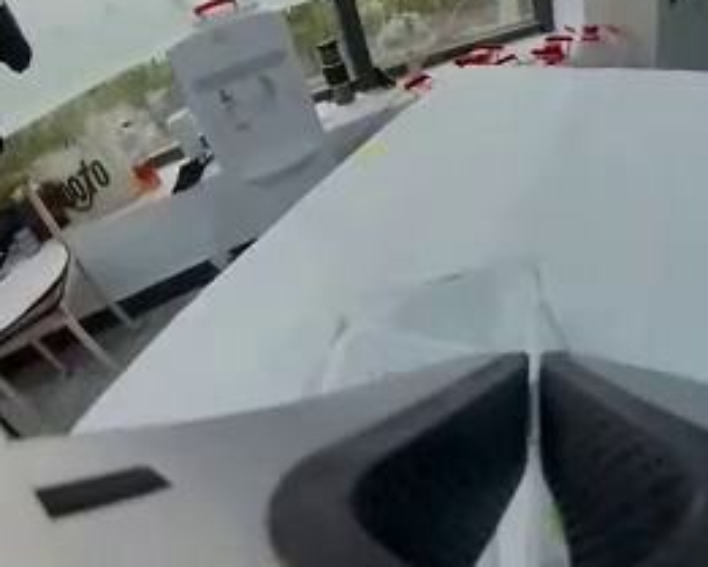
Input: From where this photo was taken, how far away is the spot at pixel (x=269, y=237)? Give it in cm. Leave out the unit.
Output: 35.7
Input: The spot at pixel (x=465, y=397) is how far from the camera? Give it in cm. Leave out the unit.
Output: 8.9
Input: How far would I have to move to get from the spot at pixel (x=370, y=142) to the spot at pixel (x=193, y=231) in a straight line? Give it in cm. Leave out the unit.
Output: 127.8
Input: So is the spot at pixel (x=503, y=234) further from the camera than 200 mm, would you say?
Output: Yes
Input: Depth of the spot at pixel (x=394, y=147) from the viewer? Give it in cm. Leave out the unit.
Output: 39.2
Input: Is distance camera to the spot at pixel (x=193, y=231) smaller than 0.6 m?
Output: No
